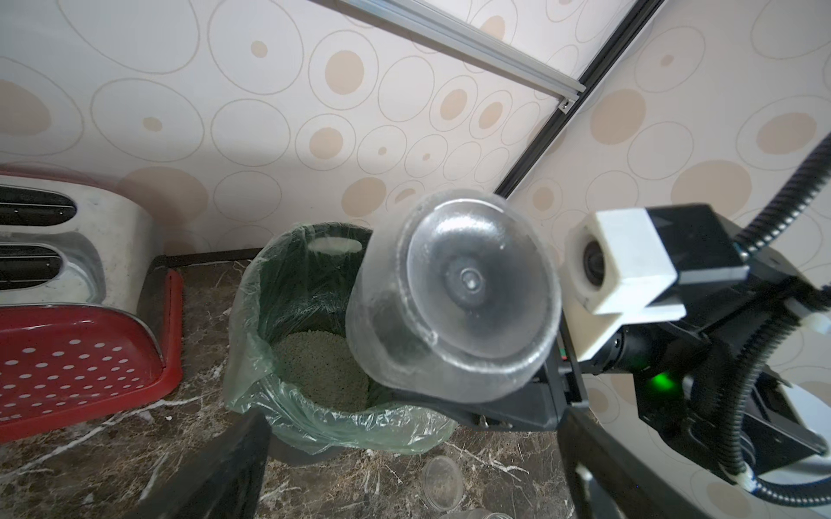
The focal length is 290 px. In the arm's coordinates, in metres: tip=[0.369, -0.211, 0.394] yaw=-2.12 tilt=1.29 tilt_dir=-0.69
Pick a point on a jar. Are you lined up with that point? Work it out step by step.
Jar: at (454, 296)
Spot straight below the gripper: below the image
Gap right in the image ≈ 0.001 m
Gap up in the image ≈ 0.027 m
Image right, in the arm's axes = (cos(yaw), sin(yaw)) = (cos(-2.12), sin(-2.12)) = (-0.522, -0.853)
Image up, in the arm's axes = (-sin(yaw), cos(yaw)) = (0.853, -0.522)
Move = gap right * image right + gap up * image up = 0.001 * (-0.522, -0.853) + 0.027 * (0.853, -0.522) = (0.023, -0.015) m
New position = tip + move = (0.369, -0.211) + (0.023, -0.015) = (0.392, -0.226) m
Length of the move = sqrt(0.023^2 + (-0.015)^2) = 0.027 m
Lined up (within 0.02 m)? 0.027 >= 0.02, so no
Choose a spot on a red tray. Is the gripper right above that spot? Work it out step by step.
Red tray: at (81, 360)
Spot straight below the gripper: below the image
Gap right in the image ≈ -0.210 m
Gap up in the image ≈ 0.093 m
Image right, in the arm's axes = (cos(yaw), sin(yaw)) = (cos(-2.12), sin(-2.12)) = (-0.522, -0.853)
Image up, in the arm's axes = (-sin(yaw), cos(yaw)) = (0.853, -0.522)
Move = gap right * image right + gap up * image up = -0.210 * (-0.522, -0.853) + 0.093 * (0.853, -0.522) = (0.189, 0.131) m
New position = tip + move = (0.369, -0.211) + (0.189, 0.131) = (0.558, -0.080) m
Length of the move = sqrt(0.189^2 + 0.131^2) = 0.230 m
Lined up (within 0.02 m)? 0.230 >= 0.02, so no
